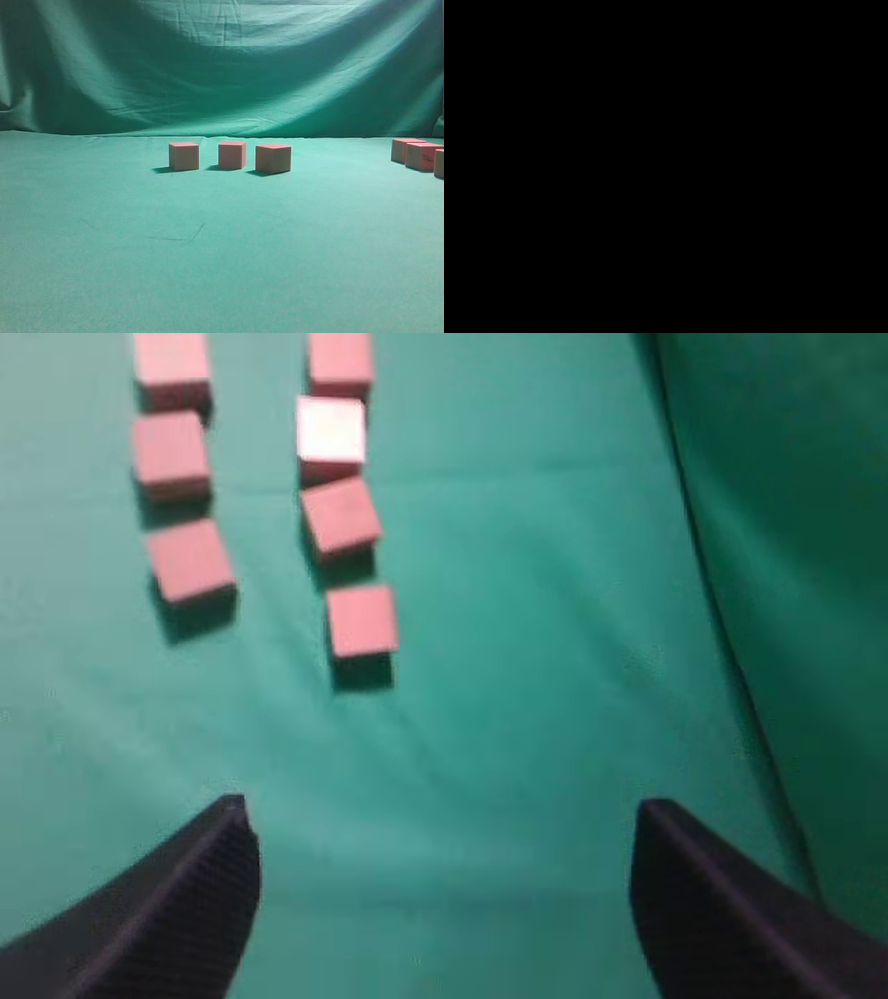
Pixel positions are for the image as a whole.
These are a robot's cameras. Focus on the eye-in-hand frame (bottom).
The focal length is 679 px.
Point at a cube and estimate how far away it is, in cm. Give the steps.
Location: (192, 559)
Opposite edges: (152, 573), (227, 551)
Apparent size = √((227 - 152)² + (573 - 551)²) = 78 px
Actual size ≈ 3.3 cm
Distance = focal length · actual size / apparent size = 679 · 3.3 / 78 = 28.7 cm
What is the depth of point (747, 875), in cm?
9.0
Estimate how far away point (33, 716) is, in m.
0.305
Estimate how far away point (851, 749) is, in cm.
32.2
